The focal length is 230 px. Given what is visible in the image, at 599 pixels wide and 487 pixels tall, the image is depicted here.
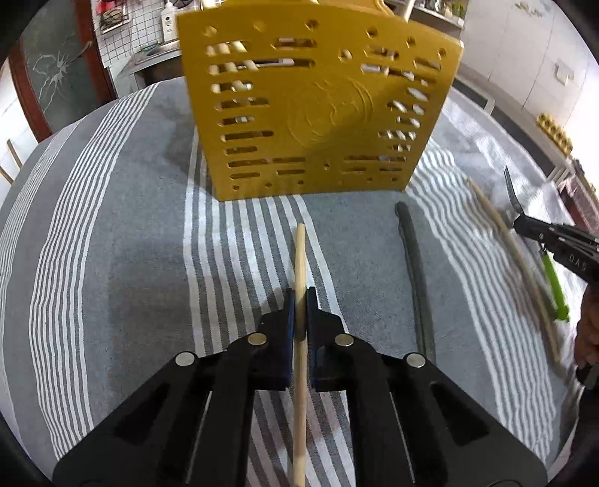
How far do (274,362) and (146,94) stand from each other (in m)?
0.41

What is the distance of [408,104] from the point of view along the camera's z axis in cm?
10.7

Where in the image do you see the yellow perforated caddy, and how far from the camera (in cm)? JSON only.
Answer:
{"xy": [318, 105], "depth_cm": 10.6}

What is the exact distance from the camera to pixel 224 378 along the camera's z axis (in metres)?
0.06

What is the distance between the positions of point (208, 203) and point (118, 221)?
79mm

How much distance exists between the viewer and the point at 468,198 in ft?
0.58

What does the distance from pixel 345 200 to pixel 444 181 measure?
4.37 inches

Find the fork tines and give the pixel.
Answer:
(511, 191)

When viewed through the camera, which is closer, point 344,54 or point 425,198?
point 344,54

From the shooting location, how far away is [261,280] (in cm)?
12.9

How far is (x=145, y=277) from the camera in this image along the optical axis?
0.12 meters

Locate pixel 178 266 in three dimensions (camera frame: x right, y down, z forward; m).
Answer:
(-0.075, 0.017, 0.129)

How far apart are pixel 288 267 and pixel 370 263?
51mm

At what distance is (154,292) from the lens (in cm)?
11.8

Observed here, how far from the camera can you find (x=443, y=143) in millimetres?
223

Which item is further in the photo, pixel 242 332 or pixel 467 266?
pixel 467 266

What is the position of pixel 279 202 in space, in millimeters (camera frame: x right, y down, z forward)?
(-13, -25, 159)

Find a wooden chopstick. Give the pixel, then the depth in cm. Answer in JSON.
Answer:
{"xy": [300, 258], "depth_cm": 13.2}

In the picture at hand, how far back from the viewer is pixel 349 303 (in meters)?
0.12

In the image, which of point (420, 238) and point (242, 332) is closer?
point (242, 332)
